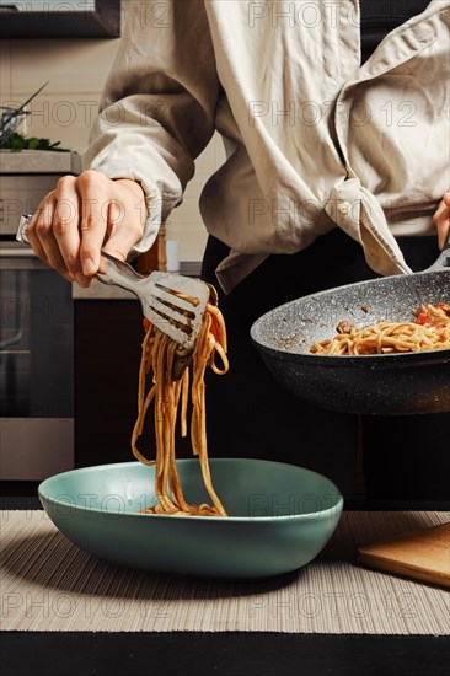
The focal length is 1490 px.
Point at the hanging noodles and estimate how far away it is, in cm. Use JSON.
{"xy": [173, 404], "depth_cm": 132.9}
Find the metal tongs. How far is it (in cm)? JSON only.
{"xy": [156, 296], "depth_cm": 121.7}
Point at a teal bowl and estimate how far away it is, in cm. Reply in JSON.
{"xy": [198, 542], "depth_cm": 111.4}
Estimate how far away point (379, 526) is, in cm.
129.2
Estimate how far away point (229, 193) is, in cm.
149.4
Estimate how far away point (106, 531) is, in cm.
113.9
